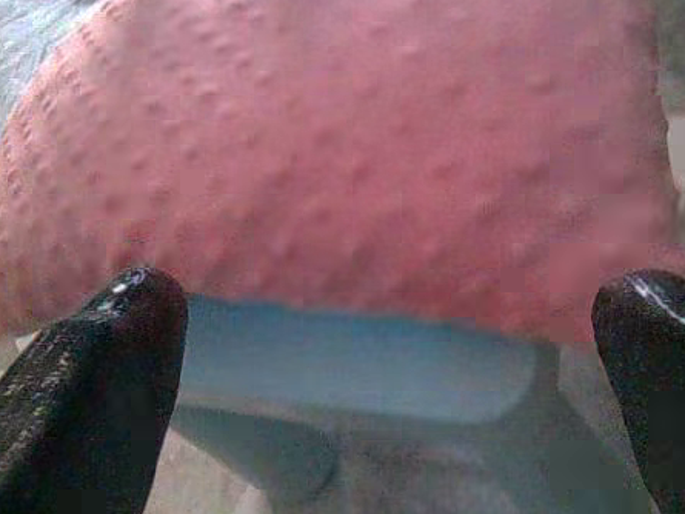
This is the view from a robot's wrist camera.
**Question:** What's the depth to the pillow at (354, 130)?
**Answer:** 0.20 m

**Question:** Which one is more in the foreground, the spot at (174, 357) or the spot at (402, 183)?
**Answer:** the spot at (174, 357)

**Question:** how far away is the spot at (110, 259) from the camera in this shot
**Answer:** 0.25 m

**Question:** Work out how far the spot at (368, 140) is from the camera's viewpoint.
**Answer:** 0.20 m

